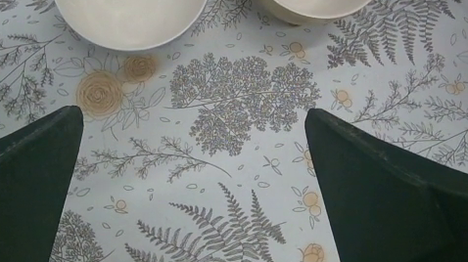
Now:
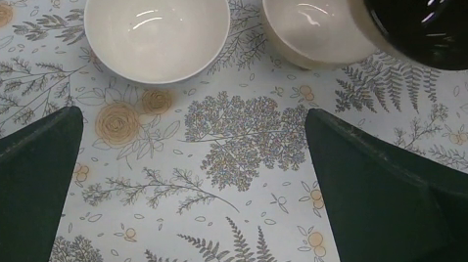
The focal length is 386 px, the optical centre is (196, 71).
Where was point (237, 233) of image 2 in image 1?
[230, 198]
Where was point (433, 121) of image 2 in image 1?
[429, 72]
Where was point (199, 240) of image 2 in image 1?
[191, 208]
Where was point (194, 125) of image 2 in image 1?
[180, 91]
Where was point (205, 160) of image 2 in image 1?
[193, 127]
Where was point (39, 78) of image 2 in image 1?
[13, 51]
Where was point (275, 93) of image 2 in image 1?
[264, 52]
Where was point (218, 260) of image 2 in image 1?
[212, 226]
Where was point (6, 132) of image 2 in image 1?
out of view
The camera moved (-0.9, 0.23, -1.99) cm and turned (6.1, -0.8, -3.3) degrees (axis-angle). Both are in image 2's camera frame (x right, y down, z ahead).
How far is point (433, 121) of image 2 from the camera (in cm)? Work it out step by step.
Match in image 1: (429, 72)
Lens distortion: small
With the camera's turn undone = (429, 72) rotated by (-6.1, 0.8, 3.3) degrees = (437, 127)
Parallax in y = 127 - 121 = 6 px, too small to triangulate
Depth ~ 36.7 cm
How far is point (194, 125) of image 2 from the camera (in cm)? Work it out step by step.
Match in image 1: (180, 91)
Lens distortion: small
With the camera's turn undone = (180, 91) rotated by (-6.1, 0.8, 3.3) degrees = (183, 132)
Parallax in x = 183 - 194 = -11 px
Pixels from centre = 183 - 196 = -13 px
Depth = (focal length * move right - pixels from centre * move ahead) / parallax = (386 * (-0.9) - (-13) * (-1.99)) / (-11) = (-347.4 - 25.87) / (-11) = -373.27 / (-11) = 33.9 cm
